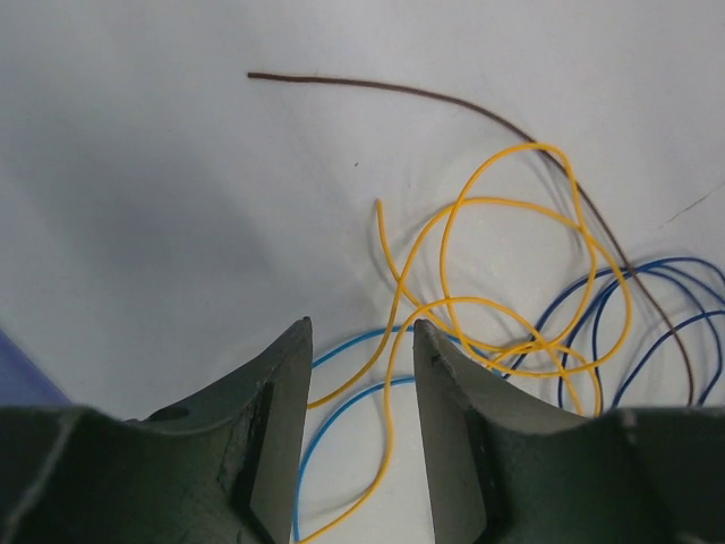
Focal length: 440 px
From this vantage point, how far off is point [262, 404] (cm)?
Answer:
roughly 7.9 centimetres
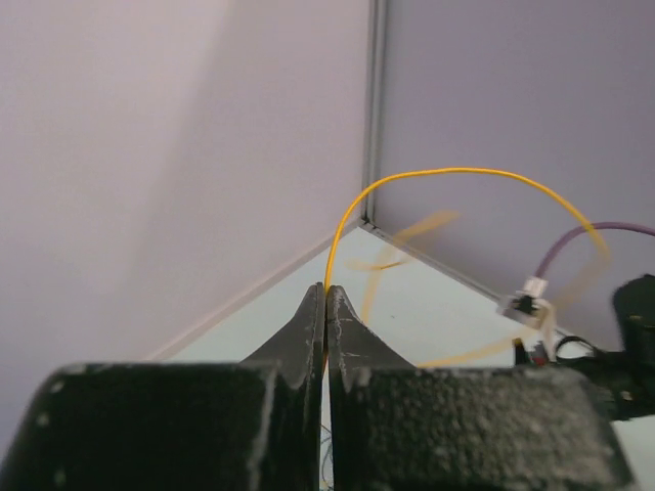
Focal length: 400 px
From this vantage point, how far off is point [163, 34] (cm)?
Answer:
roughly 49.9 centimetres
